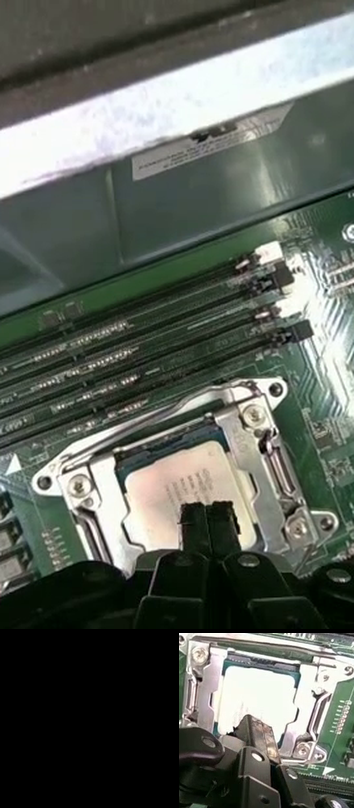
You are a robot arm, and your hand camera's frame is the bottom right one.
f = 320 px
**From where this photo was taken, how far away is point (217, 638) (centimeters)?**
17.6 centimeters from the camera.

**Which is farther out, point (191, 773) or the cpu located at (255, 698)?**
The cpu located at (255, 698) is further away.

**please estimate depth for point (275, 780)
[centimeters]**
Its depth is about 12.4 centimeters.

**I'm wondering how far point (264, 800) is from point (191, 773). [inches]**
That's roughly 1.1 inches.

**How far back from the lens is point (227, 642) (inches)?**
The camera is 6.9 inches from point (227, 642).

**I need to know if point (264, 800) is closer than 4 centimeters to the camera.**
No.

